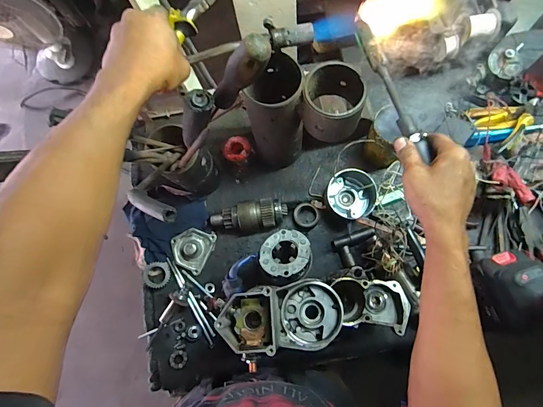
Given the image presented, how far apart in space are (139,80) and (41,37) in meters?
1.780

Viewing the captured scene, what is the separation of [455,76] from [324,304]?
1.740ft

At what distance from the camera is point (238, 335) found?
0.447m

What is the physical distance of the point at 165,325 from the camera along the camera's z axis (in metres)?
0.625

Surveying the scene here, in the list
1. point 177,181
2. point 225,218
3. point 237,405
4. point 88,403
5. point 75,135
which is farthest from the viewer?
point 88,403

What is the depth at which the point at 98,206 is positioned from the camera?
0.299 meters

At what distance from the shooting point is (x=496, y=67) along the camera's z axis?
65.3 cm

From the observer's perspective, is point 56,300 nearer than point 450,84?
Yes

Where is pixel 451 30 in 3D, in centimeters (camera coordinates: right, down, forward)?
(33.7, -32.3, 61.7)

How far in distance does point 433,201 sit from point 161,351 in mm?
529

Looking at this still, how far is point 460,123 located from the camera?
61.8 centimetres

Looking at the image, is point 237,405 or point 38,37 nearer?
point 237,405

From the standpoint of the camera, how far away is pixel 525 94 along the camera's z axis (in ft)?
2.129

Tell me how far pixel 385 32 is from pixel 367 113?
0.525 ft

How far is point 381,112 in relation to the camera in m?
0.580

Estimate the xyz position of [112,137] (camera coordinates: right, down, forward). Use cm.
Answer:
(-14.7, -6.1, 32.5)

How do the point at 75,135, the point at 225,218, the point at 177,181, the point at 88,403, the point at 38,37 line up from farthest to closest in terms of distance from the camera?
the point at 38,37, the point at 88,403, the point at 225,218, the point at 177,181, the point at 75,135

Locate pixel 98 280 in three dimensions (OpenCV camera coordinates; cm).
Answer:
(-69.0, 31.0, 141.3)

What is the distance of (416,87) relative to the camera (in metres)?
0.708

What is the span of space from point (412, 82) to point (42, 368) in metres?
0.754

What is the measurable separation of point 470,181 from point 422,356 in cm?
19.9

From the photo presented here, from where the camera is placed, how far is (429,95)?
0.698 metres

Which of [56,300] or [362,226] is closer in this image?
[56,300]
